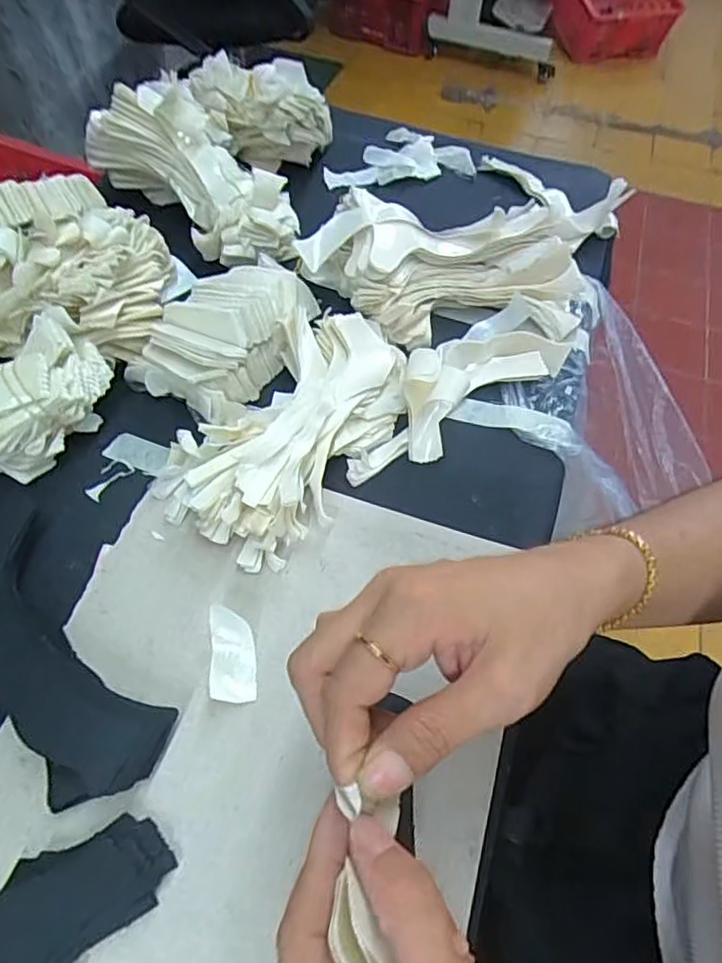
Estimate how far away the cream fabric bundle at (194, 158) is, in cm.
55.5
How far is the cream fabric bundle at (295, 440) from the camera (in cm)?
42.5
